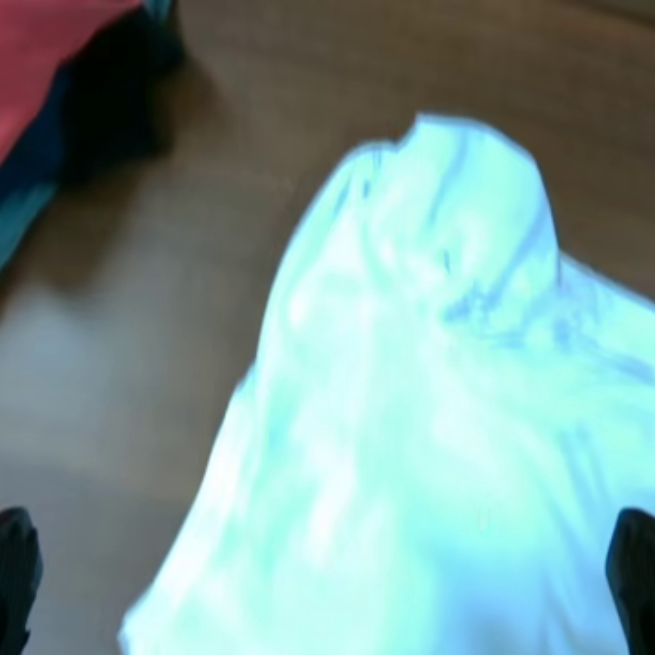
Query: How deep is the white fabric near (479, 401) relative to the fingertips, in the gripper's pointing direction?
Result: 23.0 cm
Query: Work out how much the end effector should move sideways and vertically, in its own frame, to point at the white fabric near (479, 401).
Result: Right 9.1 cm, down 12.4 cm
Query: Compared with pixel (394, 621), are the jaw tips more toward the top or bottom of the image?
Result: Top
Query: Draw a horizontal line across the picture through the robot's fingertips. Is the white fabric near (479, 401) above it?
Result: Yes
